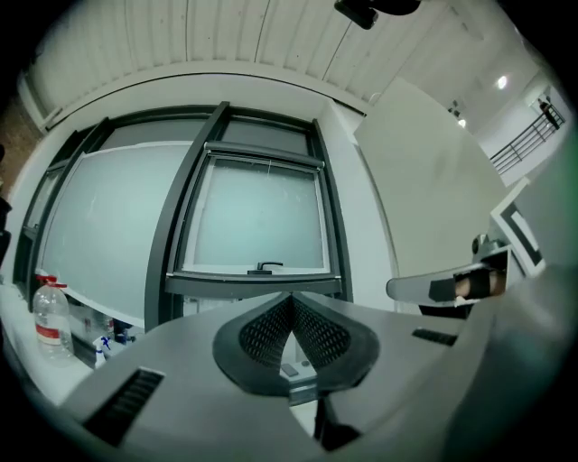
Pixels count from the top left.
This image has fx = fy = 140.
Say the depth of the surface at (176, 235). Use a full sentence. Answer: The surface at (176, 235) is at a depth of 0.516 m.
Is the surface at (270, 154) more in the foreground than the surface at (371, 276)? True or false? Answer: False
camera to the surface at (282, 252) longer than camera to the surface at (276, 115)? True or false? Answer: False
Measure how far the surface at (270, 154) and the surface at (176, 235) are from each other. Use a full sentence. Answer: The actual distance between the surface at (270, 154) and the surface at (176, 235) is close to 0.714 m.
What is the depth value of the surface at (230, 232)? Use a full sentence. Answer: In camera coordinates, the surface at (230, 232) has a depth of 0.683 m.
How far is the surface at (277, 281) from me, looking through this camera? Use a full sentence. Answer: The distance between the lens and the surface at (277, 281) is 0.597 m.
